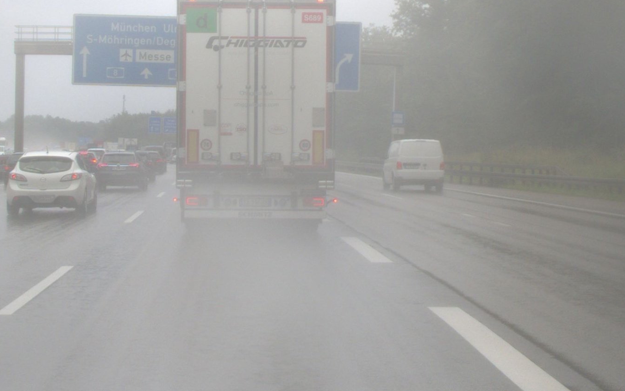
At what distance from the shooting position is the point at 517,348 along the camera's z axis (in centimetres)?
1226

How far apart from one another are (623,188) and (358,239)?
118 ft

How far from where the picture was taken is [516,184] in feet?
251

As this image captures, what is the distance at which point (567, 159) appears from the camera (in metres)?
79.3

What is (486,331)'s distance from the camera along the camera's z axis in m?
13.4

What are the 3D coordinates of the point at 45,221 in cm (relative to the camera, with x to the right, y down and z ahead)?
(-588, 58, 3474)

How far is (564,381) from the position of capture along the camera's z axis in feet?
34.8

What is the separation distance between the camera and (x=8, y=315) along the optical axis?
46.3 ft

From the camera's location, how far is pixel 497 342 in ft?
41.5

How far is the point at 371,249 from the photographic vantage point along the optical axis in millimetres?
23815

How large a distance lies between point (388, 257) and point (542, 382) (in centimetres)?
1172

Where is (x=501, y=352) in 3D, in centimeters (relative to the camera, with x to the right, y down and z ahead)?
(142, 117, 1196)

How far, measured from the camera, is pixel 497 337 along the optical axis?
12944mm

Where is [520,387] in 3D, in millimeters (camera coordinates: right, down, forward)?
(1340, 1227, 10310)
